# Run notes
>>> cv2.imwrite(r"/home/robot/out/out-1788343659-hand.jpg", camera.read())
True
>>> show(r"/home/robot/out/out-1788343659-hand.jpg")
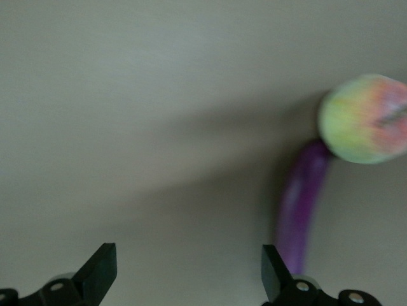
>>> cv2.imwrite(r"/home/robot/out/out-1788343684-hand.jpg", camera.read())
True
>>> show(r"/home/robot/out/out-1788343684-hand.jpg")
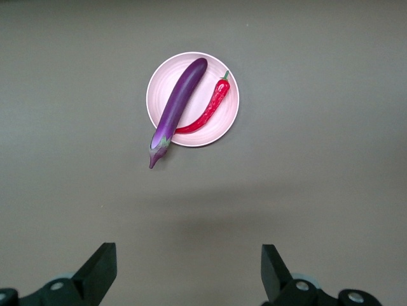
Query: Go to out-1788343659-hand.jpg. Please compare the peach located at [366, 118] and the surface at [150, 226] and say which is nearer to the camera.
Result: peach located at [366, 118]
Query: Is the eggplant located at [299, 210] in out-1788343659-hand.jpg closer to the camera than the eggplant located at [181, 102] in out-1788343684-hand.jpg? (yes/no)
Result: Yes.
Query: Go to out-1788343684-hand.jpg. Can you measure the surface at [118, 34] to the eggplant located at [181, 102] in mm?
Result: 218
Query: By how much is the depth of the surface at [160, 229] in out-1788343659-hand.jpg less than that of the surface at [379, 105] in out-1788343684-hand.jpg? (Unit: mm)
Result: 215
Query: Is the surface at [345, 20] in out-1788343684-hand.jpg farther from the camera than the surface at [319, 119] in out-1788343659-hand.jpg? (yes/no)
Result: Yes.
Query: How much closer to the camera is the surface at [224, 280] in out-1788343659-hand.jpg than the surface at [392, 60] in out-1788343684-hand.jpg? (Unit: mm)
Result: 187
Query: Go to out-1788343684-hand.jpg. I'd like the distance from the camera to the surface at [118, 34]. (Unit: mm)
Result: 542
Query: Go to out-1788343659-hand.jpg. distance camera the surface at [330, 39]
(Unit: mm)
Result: 245
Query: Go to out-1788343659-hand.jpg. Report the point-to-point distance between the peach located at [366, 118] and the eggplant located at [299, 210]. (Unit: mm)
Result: 111
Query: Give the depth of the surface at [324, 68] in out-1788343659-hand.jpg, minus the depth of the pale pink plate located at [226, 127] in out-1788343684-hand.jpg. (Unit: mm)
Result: -274
